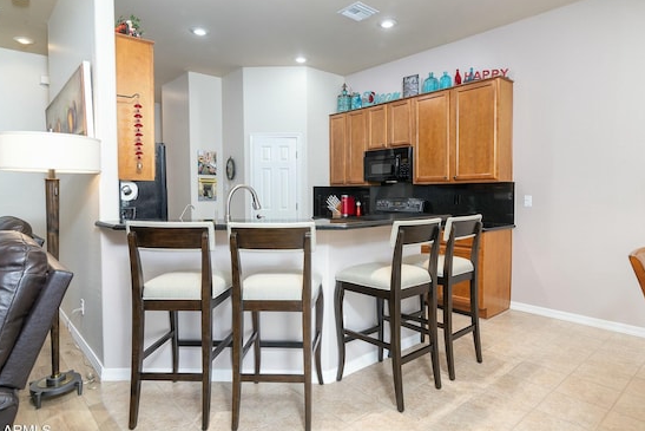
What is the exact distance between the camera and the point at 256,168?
5361 mm

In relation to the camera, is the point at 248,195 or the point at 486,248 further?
the point at 248,195

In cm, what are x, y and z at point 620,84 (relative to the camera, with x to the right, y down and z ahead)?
(249, -109, 307)

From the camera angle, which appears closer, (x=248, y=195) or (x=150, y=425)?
(x=150, y=425)

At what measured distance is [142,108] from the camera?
9.47ft

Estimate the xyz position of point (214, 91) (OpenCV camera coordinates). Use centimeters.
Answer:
(-159, -183, 575)

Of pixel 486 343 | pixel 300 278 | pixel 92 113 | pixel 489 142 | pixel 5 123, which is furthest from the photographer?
pixel 5 123

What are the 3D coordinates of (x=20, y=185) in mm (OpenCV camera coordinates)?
(-3468, -347, 4656)

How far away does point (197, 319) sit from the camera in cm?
249

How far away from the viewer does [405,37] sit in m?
4.12

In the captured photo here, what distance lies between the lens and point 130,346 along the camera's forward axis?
259cm

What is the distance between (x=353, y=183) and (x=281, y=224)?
3526 millimetres

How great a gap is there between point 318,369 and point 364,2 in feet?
9.86

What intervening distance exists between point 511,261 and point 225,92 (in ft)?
14.5

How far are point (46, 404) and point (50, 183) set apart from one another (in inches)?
52.6

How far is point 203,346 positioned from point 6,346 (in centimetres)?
80

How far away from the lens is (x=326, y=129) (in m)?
5.52

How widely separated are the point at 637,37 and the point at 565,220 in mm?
1602

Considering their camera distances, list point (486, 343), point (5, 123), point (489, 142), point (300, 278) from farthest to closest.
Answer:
point (5, 123) > point (489, 142) > point (486, 343) > point (300, 278)

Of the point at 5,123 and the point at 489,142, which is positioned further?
the point at 5,123

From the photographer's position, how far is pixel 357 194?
560 centimetres

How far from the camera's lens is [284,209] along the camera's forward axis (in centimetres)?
541

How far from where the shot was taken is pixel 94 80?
2.55 meters
